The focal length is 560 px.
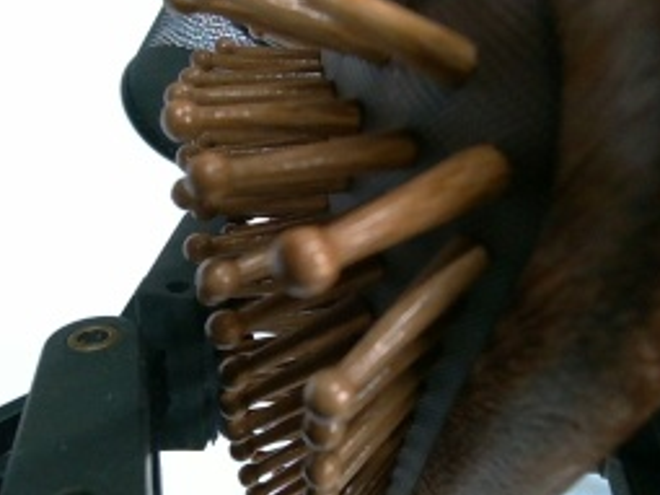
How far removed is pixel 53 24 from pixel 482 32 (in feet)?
0.986

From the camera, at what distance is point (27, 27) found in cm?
28.0

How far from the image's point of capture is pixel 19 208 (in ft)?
0.784

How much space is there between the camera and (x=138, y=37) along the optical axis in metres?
0.322

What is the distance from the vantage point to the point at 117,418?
61 mm

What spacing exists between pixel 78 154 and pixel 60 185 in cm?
2.0

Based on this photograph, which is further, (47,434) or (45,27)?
(45,27)

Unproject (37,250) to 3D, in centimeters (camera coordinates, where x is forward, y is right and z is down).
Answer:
(23.6, -12.4, 0.1)

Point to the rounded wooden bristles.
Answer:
(322, 247)

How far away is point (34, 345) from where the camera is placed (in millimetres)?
220

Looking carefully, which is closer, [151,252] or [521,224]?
[521,224]

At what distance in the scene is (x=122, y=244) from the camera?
0.261m

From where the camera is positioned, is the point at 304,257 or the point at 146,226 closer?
the point at 304,257

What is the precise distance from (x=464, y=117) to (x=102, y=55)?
293mm

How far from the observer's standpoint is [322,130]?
74 millimetres

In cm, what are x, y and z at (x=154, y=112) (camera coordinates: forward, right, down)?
(29.0, -9.1, -7.0)

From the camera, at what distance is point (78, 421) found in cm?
6.0

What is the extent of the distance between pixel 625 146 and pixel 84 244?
0.245 m
